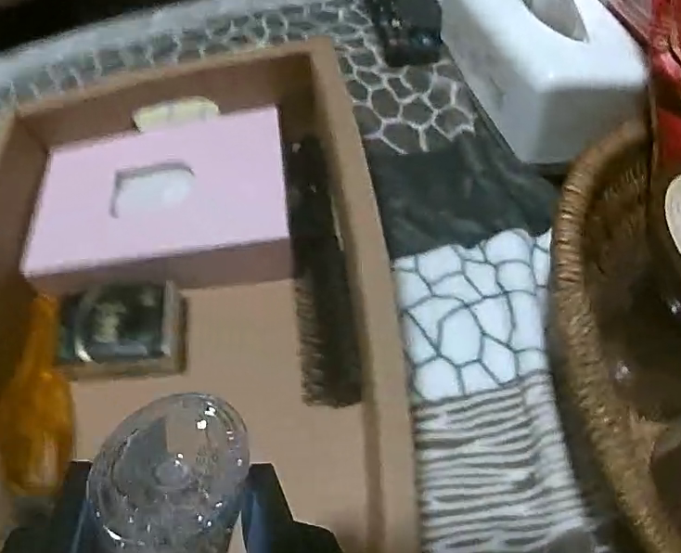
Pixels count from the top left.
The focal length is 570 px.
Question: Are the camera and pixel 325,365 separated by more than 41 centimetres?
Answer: no

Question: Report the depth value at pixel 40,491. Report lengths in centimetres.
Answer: 26.9 centimetres

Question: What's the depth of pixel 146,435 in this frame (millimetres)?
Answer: 120 millimetres

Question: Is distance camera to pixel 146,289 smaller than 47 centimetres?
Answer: yes

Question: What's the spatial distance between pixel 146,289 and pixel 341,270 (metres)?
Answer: 0.116 metres

